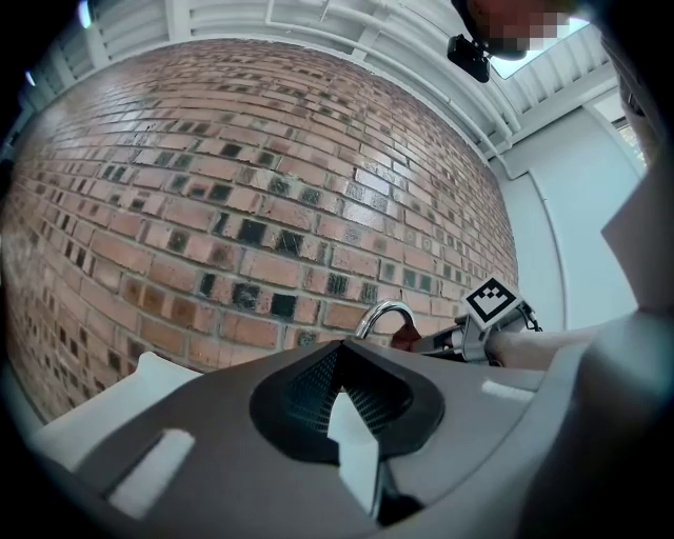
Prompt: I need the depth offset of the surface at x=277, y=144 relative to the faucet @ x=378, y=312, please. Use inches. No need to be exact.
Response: 3

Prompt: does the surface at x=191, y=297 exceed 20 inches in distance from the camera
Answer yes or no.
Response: No.

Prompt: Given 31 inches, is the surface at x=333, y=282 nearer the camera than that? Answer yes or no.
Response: Yes.

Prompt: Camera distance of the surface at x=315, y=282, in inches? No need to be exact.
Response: 13

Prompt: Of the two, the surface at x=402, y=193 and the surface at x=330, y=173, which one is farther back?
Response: surface at x=402, y=193

